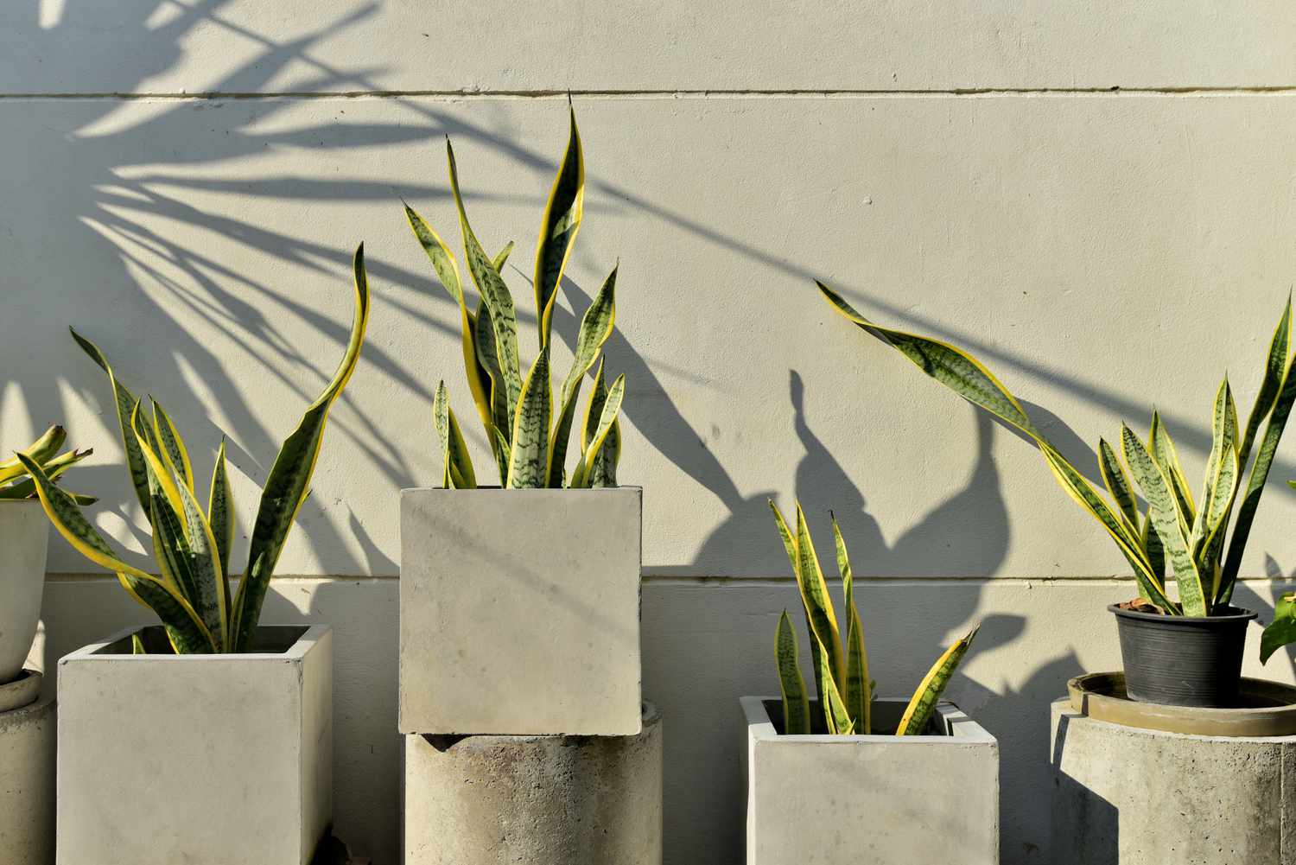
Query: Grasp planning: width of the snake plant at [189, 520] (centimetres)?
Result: about 38.0 centimetres
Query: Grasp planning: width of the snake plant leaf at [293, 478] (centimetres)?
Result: about 5.1 centimetres
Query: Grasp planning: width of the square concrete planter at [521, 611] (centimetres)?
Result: about 28.4 centimetres
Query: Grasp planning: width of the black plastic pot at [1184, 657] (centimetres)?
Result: about 14.5 centimetres
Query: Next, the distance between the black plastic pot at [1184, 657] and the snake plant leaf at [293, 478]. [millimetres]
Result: about 1112 millimetres
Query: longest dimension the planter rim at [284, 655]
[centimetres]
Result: about 33.8 centimetres
